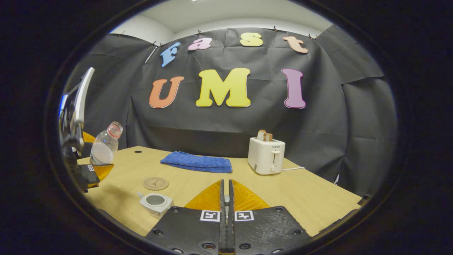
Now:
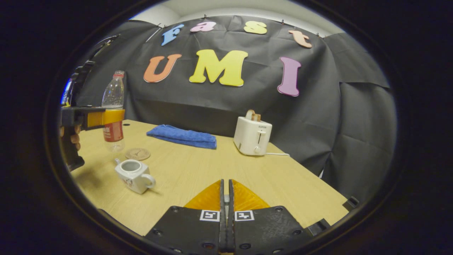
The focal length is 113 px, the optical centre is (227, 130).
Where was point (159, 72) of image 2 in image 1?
[164, 97]
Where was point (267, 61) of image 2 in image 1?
[269, 75]
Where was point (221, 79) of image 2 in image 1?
[227, 101]
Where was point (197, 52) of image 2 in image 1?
[199, 73]
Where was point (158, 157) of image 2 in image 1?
[176, 187]
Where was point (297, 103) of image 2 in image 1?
[305, 114]
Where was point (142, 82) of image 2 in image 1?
[148, 108]
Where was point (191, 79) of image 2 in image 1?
[198, 103]
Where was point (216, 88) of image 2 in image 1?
[224, 110]
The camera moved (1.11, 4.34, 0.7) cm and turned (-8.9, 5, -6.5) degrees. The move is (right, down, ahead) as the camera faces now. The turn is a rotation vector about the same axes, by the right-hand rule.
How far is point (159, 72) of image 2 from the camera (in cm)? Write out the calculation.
In image 1: (164, 97)
Lens distortion: too large to triangulate
Depth ≈ 61.8 cm
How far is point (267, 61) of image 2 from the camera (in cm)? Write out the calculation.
In image 1: (269, 75)
Lens distortion: too large to triangulate
Depth ≈ 56.2 cm
